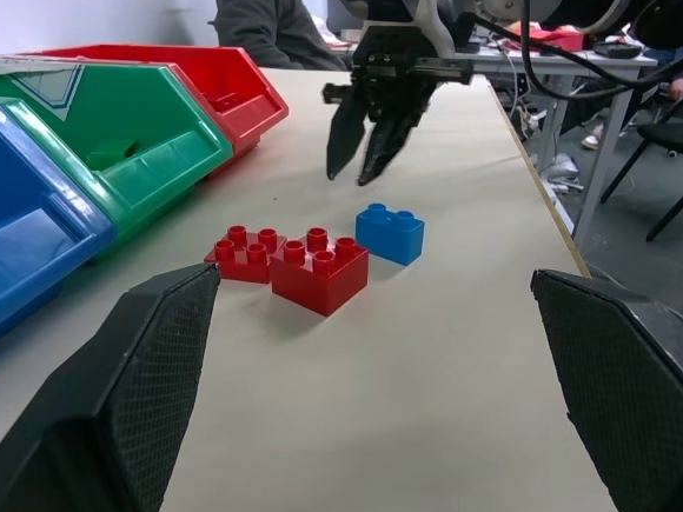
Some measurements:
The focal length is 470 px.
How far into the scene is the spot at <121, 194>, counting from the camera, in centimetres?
Along the camera's viewing axis, the spot at <121, 194> is 21.6 centimetres out.
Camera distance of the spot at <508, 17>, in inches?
Seen from the camera, the spot at <508, 17> lies at a depth of 12.1 inches.
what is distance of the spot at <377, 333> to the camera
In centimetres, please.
Relative to the camera, the spot at <377, 333> sits at a depth of 19.2 centimetres.
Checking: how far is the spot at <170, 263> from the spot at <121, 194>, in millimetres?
The distance of the spot at <170, 263> from the spot at <121, 194> is about 42 millimetres.
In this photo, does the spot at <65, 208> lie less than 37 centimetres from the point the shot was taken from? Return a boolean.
True
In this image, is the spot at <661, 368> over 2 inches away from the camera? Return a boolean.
True
